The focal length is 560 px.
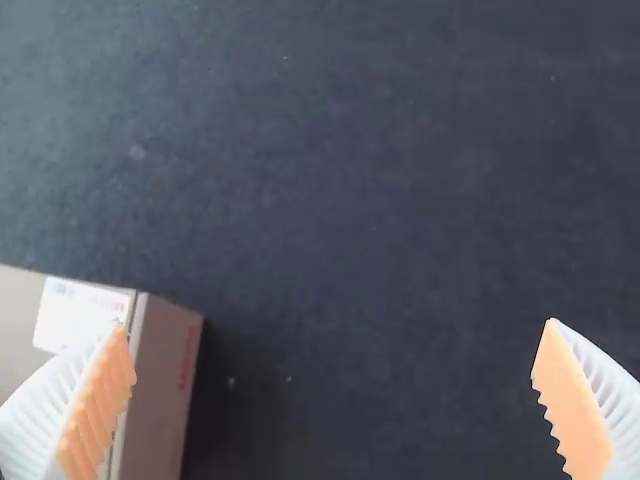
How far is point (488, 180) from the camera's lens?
37.4cm

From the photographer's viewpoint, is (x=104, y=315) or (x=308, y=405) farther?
(x=308, y=405)

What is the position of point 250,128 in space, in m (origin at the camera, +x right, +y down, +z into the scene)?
(-0.060, -0.096, 0.417)

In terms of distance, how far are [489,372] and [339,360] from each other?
0.323ft

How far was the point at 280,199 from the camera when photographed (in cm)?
39.4

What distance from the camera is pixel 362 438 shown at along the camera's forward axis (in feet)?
1.101

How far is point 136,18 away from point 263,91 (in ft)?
0.618

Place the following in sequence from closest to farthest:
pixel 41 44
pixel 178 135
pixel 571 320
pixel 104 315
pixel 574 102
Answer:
1. pixel 104 315
2. pixel 571 320
3. pixel 574 102
4. pixel 178 135
5. pixel 41 44

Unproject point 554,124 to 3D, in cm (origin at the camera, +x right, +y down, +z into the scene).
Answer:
(17.3, -9.7, 37.8)

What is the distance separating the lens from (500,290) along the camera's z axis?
1.145 feet

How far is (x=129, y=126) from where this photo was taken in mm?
440

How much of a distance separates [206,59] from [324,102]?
121 millimetres

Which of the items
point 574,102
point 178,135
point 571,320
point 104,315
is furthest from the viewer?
point 178,135

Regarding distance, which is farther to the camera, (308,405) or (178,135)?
(178,135)

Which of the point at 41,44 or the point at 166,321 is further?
the point at 41,44

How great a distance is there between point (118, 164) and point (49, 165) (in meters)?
0.084

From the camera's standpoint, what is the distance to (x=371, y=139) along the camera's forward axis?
39.7 cm

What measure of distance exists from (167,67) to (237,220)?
17.3 centimetres

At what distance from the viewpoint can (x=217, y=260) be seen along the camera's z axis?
0.389 m

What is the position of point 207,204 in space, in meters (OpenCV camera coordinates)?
(-0.090, -0.035, 0.404)

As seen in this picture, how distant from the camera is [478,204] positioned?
370 mm

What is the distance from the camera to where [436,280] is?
35.9 centimetres

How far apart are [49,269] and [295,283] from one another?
0.218 meters
